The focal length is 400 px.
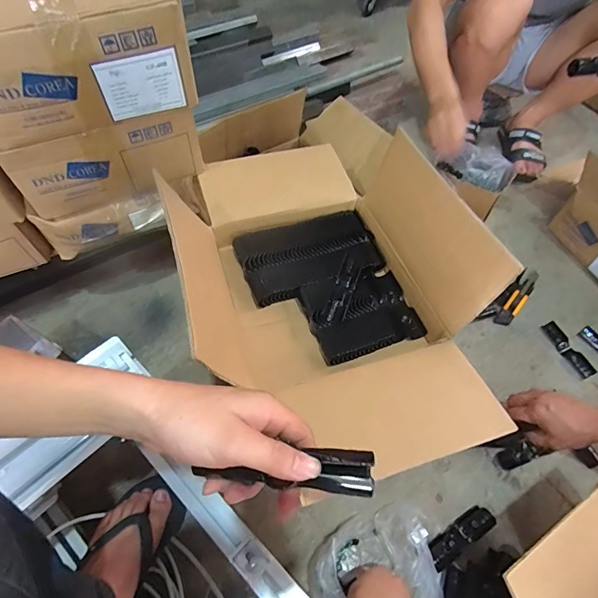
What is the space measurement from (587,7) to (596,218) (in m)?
0.545

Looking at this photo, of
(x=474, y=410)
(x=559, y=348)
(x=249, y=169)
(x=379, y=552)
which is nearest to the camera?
(x=474, y=410)

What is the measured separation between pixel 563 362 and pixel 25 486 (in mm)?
963

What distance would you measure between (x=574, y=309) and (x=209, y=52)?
1340mm

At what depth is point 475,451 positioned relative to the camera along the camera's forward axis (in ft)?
2.389

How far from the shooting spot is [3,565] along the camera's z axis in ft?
1.023

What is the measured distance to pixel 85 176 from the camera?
59.4 centimetres

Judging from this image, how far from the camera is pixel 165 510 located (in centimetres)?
59.0

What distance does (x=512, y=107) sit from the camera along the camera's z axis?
122.9 cm

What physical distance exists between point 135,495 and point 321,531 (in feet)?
0.971

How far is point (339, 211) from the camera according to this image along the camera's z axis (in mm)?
722

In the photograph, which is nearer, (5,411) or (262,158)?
(5,411)

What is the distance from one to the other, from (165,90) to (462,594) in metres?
0.835

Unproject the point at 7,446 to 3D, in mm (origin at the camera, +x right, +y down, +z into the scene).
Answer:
(-370, 188, 505)

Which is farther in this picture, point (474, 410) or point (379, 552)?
point (379, 552)

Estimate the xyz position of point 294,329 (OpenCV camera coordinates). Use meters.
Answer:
(-0.007, 0.048, 0.617)

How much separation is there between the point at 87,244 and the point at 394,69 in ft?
3.987

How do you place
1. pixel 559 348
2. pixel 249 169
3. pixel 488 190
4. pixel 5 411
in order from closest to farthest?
pixel 5 411
pixel 249 169
pixel 559 348
pixel 488 190

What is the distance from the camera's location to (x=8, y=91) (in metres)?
0.460

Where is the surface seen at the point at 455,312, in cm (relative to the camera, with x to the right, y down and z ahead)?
(21.2, 1.8, 54.1)

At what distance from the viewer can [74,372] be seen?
0.257 metres

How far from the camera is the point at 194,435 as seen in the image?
24.8 centimetres

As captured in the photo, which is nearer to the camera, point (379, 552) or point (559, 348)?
point (379, 552)
